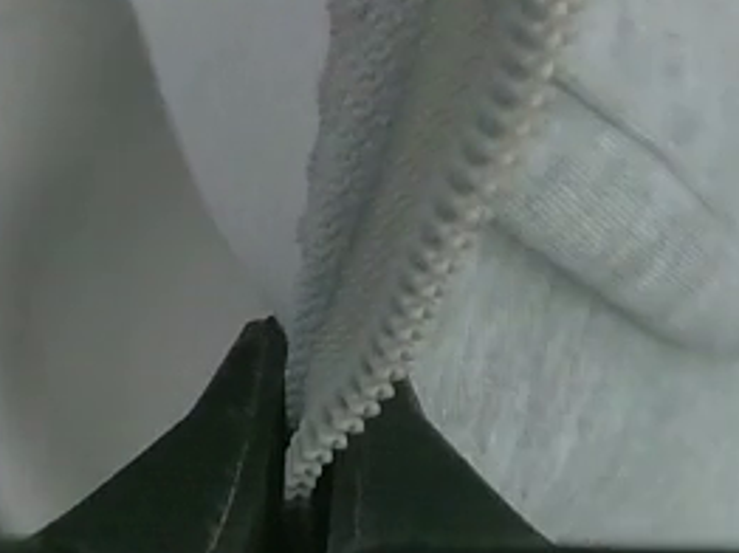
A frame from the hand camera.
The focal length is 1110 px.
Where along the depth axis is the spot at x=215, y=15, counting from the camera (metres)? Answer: 0.198
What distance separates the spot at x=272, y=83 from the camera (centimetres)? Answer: 20.4
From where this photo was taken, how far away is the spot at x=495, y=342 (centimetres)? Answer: 19.9
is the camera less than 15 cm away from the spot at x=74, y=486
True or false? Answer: false
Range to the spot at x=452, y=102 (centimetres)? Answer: 8.3
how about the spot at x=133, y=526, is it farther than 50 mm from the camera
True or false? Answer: true
